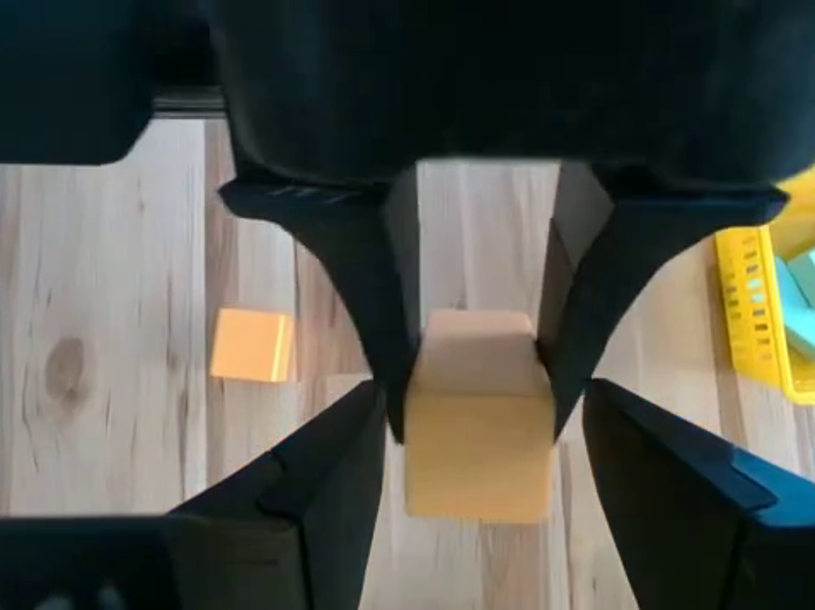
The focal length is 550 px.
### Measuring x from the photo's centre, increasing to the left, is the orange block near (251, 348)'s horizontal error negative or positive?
positive

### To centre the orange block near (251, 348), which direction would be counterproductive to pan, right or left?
right

